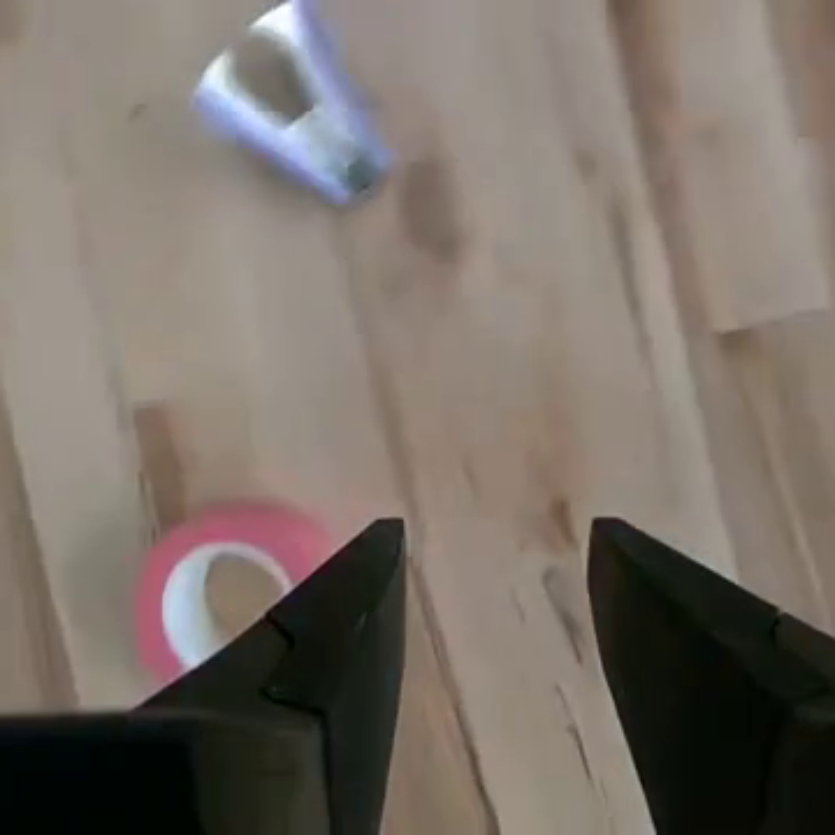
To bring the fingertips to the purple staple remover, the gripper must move 43mm left, 52mm up and 138mm forward.
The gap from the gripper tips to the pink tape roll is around 132mm.
